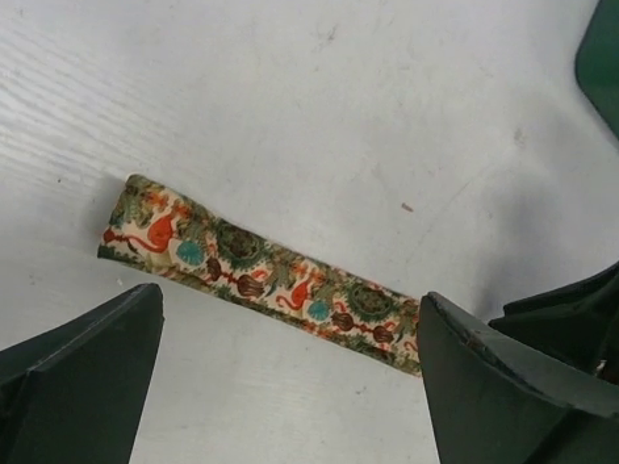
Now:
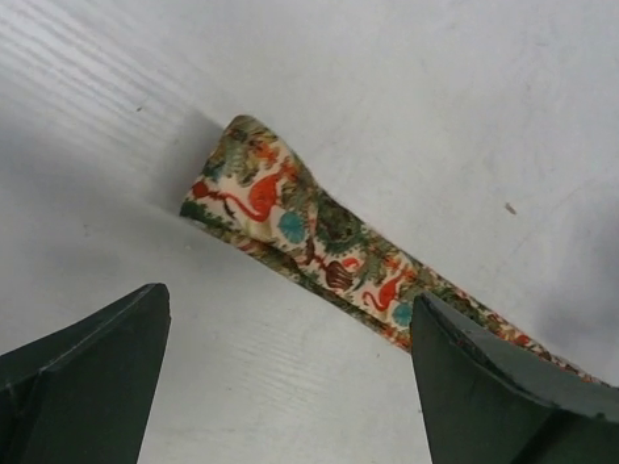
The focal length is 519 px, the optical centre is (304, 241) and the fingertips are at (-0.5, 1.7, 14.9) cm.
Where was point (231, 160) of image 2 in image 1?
[129, 210]
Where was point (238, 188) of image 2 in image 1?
[138, 230]
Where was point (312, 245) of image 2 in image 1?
[217, 264]
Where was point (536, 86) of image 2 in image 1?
[408, 102]
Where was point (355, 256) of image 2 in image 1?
[263, 268]
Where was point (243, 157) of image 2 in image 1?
[138, 206]
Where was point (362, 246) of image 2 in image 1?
[267, 259]
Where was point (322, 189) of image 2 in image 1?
[221, 219]
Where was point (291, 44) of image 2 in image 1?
[175, 110]
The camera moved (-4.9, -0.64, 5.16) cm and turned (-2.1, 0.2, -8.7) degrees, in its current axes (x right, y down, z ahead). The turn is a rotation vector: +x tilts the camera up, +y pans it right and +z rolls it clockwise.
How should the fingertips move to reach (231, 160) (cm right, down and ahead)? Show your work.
In image 1: (129, 210)
Lens distortion: small
Without the rotation = (129, 210) rotated by (2.1, -0.2, 8.7) degrees = (135, 164)
Disparity in x = 135 − 231 = -96 px
Pixels from centre = 135 − 304 = -169 px
Depth = (focal length × move right − pixels from centre × move ahead) ÷ disparity = (519 × (-4.9) − (-169) × 5.16) ÷ (-96) = (-2543.1 − (-872.04)) ÷ (-96) = -1671.06 ÷ (-96) = 17.4 cm
Right of the camera = (x − centre x) × depth ÷ focal length = (231 − 304) × 17.4 ÷ 519 = -2.4 cm
Down from the camera = (y − centre y) × depth ÷ focal length = (160 − 241) × 17.4 ÷ 519 = -2.7 cm
From the fingertips = (right, down, depth) − fingertips = (-2.4, -2.7, 17.4) − (-0.5, 1.7, 14.9) = (-1.9, -4.4, 2.5) cm
Between the fingers? no
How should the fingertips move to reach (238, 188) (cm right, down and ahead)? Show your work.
In image 1: (138, 230)
Lens distortion: small
Without the rotation = (138, 230) rotated by (2.1, -0.2, 8.7) degrees = (141, 186)
Disparity in x = 141 − 238 = -97 px
Pixels from centre = 141 − 304 = -163 px
Depth = (focal length × move right − pixels from centre × move ahead) ÷ disparity = (519 × (-4.9) − (-163) × 5.16) ÷ (-97) = (-2543.1 − (-841.08)) ÷ (-97) = -1702.02 ÷ (-97) = 17.5 cm
Right of the camera = (x − centre x) × depth ÷ focal length = (238 − 304) × 17.5 ÷ 519 = -2.2 cm
Down from the camera = (y − centre y) × depth ÷ focal length = (188 − 241) × 17.5 ÷ 519 = -1.8 cm
From the fingertips = (right, down, depth) − fingertips = (-2.2, -1.8, 17.5) − (-0.5, 1.7, 14.9) = (-1.7, -3.5, 2.6) cm
Between the fingers? no
